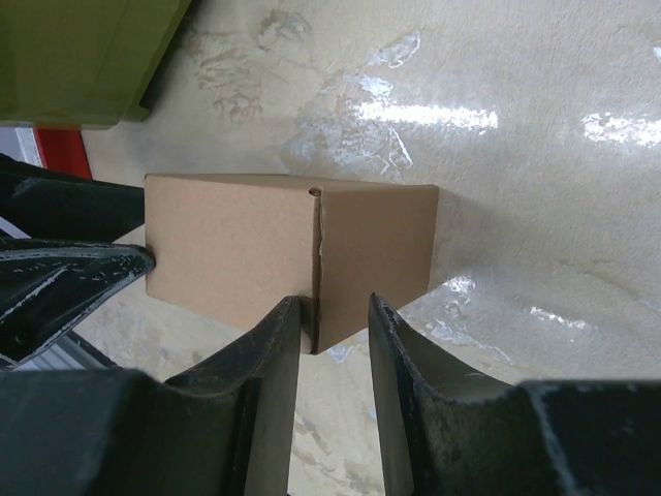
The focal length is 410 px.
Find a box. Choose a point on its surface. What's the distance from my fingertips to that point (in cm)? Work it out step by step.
Where the fingertips would meet: at (334, 303), depth ≈ 14.9 cm
Box: at (240, 242), depth ≈ 16.1 cm
Ahead = object depth - fingertip depth = 16.1 - 14.9 = 1.2 cm
Right of the fingertips ≈ -3.7 cm
Down from the fingertips ≈ -2.3 cm
Total distance = √(ahead² + right² + down²) = √(1.2² + (-3.7)² + (-2.3)²) = 4.5 cm
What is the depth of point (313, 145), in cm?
25.9
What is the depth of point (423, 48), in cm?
20.8
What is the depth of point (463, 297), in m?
0.217
